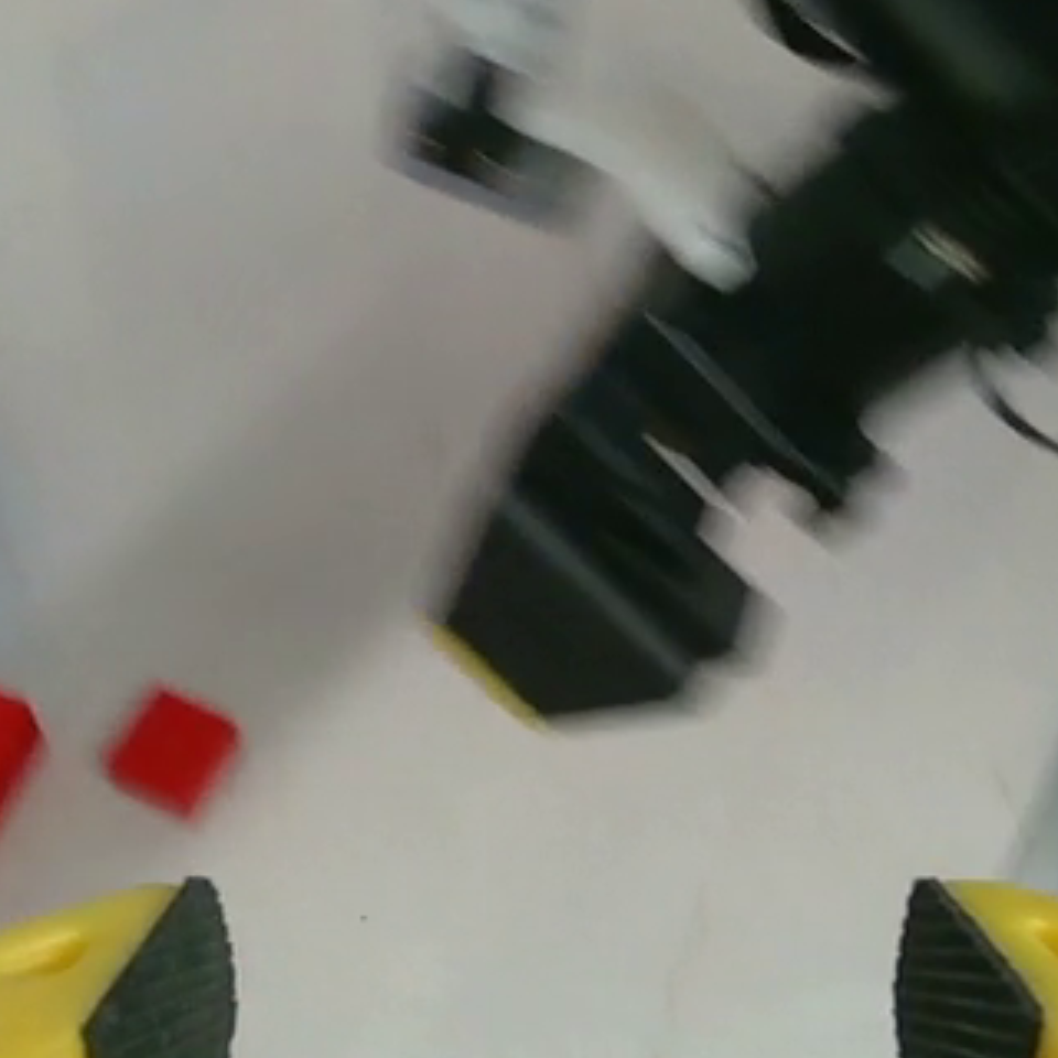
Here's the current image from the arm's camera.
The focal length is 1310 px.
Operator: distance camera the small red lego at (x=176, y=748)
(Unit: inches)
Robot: The camera is 16in from the small red lego at (x=176, y=748).
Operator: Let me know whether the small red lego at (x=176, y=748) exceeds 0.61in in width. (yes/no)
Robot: yes
